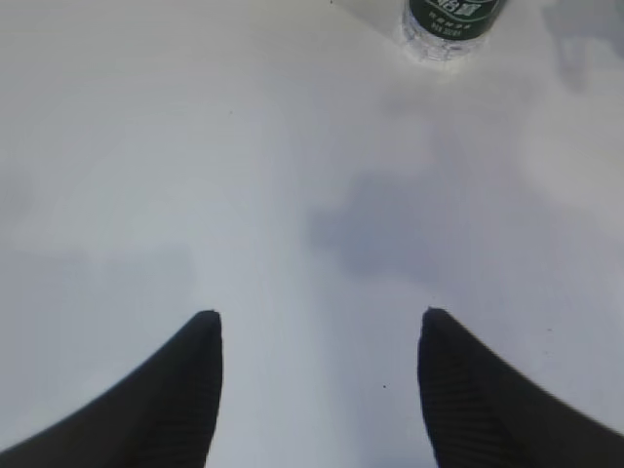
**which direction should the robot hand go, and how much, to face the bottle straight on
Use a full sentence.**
Before approaching the bottle, the arm must first move 7.8 centimetres to the right and 7.4 centimetres up.

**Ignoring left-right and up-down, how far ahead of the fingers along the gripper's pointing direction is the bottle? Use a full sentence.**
Looking down the gripper's axis, the fingertips are behind the bottle by 21.8 centimetres.

